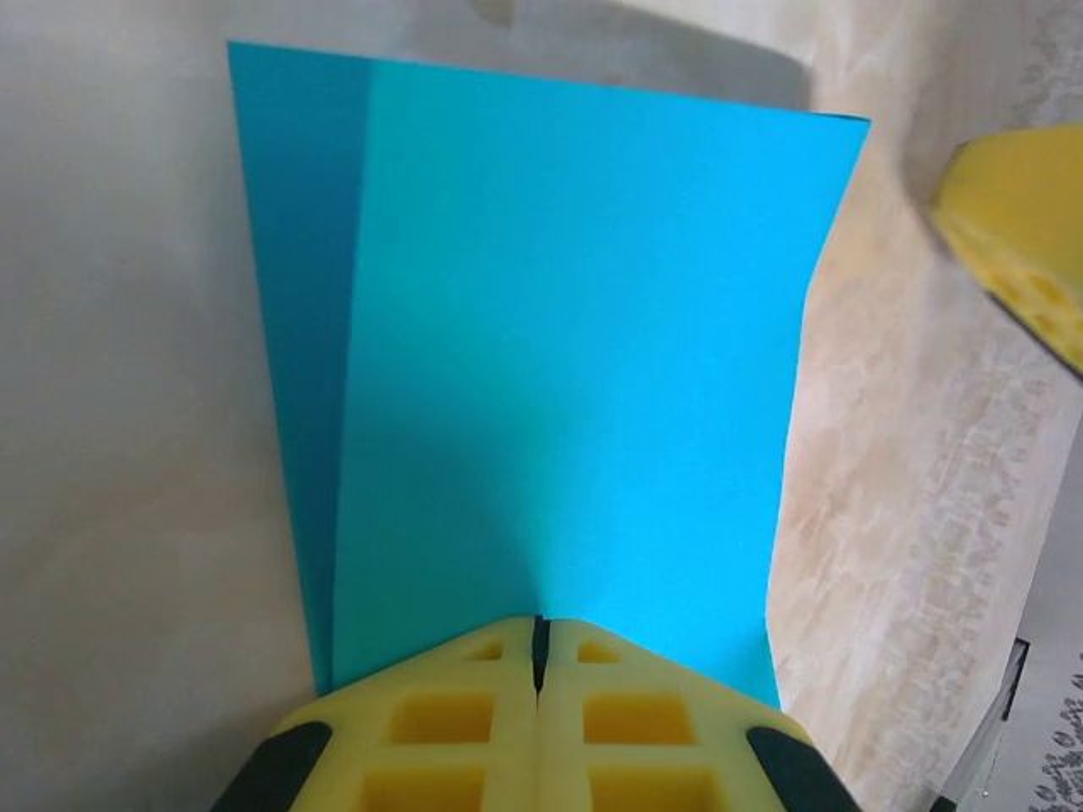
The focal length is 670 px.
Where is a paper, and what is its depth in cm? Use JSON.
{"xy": [520, 410], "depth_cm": 7.6}
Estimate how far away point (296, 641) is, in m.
0.063
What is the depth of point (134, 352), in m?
0.046
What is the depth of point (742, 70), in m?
0.083
